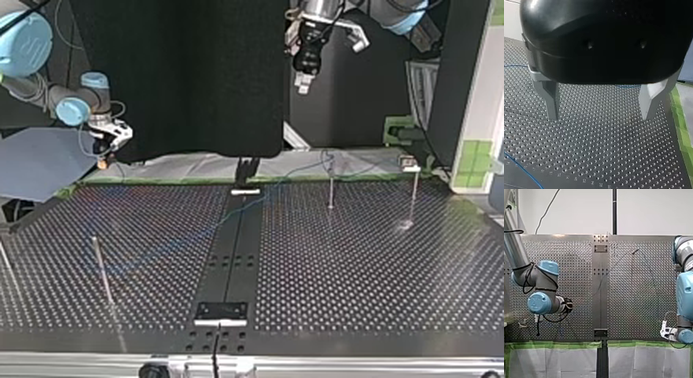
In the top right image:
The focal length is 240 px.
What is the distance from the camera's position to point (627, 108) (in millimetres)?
842

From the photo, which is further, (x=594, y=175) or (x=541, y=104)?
(x=541, y=104)

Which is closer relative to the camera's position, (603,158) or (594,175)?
(594,175)

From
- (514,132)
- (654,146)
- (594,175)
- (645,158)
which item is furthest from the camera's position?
(654,146)

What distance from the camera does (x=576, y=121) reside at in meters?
0.715

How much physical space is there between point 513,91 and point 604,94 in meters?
0.320

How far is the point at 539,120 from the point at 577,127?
114 millimetres

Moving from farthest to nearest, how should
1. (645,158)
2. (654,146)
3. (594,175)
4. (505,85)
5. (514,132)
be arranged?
(505,85) → (654,146) → (645,158) → (514,132) → (594,175)

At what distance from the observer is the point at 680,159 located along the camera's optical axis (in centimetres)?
69.7

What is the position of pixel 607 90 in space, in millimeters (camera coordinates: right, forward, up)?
(34, 905, 13)

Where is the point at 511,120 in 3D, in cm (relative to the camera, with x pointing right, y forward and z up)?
(-24.1, 64.7, -7.3)

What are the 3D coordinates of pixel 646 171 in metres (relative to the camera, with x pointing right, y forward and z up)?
(0.123, 0.623, -0.201)

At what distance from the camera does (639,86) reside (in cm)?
99.7

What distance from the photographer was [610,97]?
87.3 cm

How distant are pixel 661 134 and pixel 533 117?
403mm

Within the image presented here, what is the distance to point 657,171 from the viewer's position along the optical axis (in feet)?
2.077

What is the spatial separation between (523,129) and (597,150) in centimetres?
20.8

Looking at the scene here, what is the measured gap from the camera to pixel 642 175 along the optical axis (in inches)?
23.99

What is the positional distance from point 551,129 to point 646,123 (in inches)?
12.63

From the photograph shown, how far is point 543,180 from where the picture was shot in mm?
521

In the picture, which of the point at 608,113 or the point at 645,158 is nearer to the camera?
the point at 645,158

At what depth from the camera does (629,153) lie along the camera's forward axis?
659 millimetres

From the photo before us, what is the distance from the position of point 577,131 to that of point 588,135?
0.110ft
